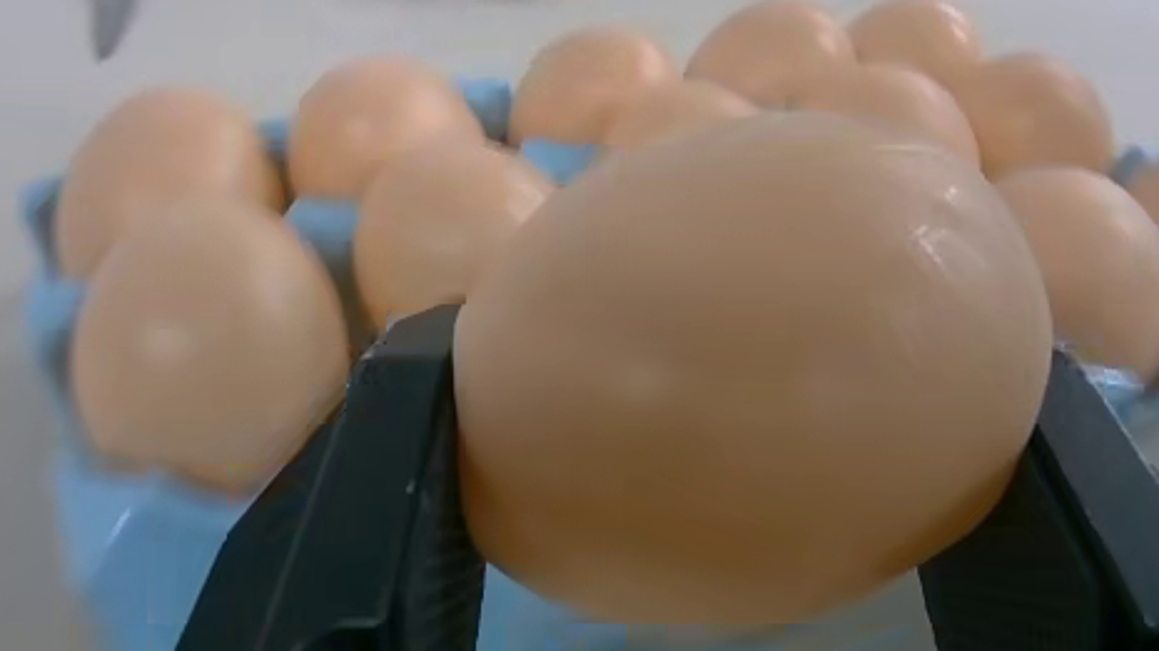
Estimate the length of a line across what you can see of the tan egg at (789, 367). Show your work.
True span: about 4.4 cm
Edge pixels: (456, 383), (1048, 356)
Span in the image = sqrt((1048 - 456)^2 + (383 - 356)^2) = 593 px
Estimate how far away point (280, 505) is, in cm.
6.6
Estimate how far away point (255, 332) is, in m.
0.141
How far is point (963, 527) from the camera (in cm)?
7.2
